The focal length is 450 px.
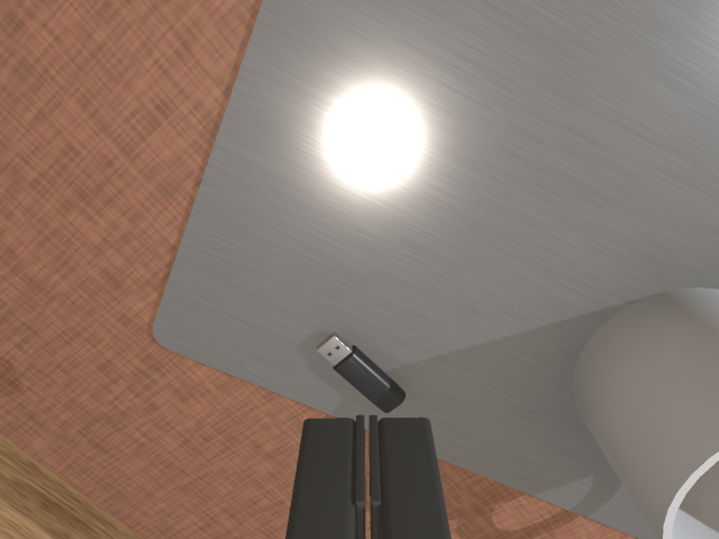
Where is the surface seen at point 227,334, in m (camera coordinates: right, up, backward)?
(-0.063, -0.031, -0.214)

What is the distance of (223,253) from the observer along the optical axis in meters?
0.197

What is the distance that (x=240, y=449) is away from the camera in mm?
245

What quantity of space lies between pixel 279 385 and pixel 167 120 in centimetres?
13.2

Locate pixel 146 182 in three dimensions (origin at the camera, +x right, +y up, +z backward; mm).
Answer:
(-90, 37, -188)

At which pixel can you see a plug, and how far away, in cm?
[362, 373], 20.8 cm

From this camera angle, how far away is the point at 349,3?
0.518ft

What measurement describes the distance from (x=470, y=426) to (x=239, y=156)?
17.3 cm

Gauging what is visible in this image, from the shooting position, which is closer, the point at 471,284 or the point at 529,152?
the point at 529,152

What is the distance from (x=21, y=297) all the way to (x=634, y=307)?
0.284 meters

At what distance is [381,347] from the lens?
21.4 centimetres

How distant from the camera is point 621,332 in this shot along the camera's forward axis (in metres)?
0.193

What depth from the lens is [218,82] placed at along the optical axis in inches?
6.76

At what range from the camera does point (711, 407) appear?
0.145 meters

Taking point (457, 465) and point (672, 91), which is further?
point (457, 465)

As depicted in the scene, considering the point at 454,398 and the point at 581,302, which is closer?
the point at 581,302

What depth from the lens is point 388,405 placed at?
21.5cm

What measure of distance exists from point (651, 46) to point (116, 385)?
0.917ft
